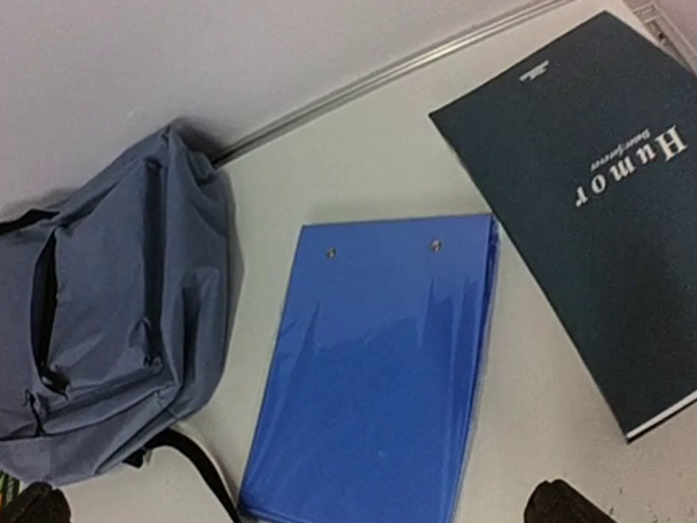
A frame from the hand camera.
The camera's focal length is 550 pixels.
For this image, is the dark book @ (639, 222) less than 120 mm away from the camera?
No.
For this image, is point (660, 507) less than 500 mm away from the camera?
Yes.
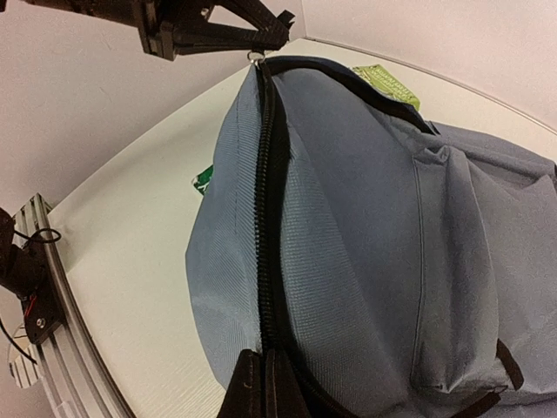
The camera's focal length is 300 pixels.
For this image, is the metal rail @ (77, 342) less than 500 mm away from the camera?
Yes.
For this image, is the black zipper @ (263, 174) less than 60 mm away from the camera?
No.
